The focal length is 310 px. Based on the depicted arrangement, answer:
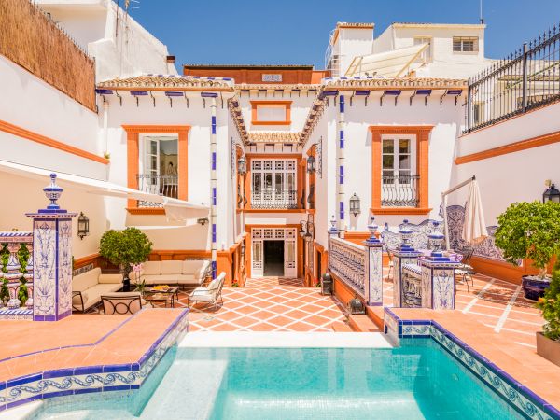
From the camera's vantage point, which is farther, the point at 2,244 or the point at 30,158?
the point at 30,158

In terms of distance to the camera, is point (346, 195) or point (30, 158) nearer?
point (30, 158)

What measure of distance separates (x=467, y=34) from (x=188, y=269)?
26.7 metres

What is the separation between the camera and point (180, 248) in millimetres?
11047

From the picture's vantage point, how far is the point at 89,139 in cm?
1036

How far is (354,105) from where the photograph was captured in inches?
443

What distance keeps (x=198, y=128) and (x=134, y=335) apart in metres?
8.44

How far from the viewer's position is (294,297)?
9842 mm

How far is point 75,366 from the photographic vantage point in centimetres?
337

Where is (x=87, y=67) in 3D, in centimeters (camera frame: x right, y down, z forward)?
(-664, -490, 1052)

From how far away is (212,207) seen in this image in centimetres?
1102

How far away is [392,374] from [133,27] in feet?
56.7

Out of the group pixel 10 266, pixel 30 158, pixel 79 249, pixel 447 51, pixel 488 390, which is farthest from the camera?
pixel 447 51

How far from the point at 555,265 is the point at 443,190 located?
774 centimetres

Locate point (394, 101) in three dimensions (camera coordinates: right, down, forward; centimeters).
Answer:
(413, -394, 1135)

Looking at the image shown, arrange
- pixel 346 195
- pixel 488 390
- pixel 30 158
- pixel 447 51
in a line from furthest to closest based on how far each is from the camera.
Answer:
pixel 447 51, pixel 346 195, pixel 30 158, pixel 488 390

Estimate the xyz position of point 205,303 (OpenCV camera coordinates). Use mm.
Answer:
(-2141, 2698, 8871)

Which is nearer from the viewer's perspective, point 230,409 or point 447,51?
point 230,409

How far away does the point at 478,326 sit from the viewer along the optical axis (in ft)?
15.7

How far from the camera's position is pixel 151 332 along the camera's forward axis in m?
4.29

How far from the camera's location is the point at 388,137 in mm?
11628

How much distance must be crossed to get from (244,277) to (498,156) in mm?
11790

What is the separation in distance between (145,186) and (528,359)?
11196 millimetres
